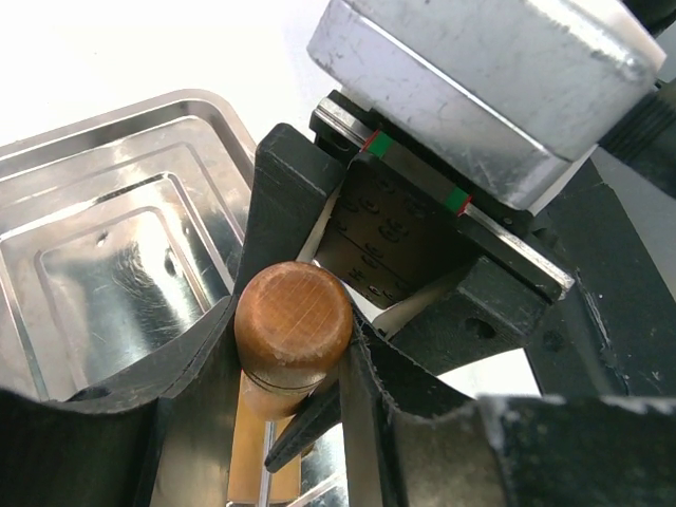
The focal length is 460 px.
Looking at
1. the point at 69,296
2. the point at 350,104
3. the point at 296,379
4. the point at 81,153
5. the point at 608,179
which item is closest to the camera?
the point at 296,379

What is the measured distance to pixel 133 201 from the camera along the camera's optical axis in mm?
324

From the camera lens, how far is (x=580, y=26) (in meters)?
0.055

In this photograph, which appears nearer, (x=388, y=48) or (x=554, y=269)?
(x=388, y=48)

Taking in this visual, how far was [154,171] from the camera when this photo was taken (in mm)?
339

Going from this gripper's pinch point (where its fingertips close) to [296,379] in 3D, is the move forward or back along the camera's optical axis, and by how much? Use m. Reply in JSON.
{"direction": "back", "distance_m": 0.046}

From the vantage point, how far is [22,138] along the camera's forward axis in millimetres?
332

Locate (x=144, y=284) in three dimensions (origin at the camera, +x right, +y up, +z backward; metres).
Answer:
(-0.130, -0.021, -0.298)

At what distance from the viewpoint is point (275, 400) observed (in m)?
0.137

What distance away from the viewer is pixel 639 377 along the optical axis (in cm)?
32.6

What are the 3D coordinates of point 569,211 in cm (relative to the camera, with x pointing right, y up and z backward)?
(18.7, 3.4, -38.3)

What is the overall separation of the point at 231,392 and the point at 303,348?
0.034 metres

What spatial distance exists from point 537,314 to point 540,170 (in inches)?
2.25

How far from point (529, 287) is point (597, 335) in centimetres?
26.8

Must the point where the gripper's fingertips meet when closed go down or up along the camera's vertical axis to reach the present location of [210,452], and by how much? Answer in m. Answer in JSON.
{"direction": "down", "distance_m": 0.024}

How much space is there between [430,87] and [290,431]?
139mm

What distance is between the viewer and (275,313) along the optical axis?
0.332 ft

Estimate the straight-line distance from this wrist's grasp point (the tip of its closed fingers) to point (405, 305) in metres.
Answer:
0.038

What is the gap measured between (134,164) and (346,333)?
0.964 ft

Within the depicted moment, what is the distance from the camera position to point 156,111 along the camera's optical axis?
355 mm

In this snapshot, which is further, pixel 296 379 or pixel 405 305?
pixel 405 305

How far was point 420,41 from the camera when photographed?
0.202 ft

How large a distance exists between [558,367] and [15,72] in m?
0.477

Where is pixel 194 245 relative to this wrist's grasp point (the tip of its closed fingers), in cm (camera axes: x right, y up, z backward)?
(-8.6, 2.4, -16.8)

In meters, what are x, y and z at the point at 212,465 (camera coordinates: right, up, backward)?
(-0.028, -0.047, -0.099)

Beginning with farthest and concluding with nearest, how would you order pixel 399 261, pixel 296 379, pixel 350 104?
pixel 399 261, pixel 350 104, pixel 296 379

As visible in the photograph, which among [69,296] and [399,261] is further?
[69,296]
